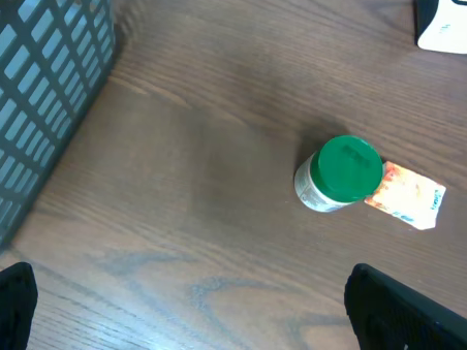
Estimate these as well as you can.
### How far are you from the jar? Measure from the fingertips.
~0.280 meters

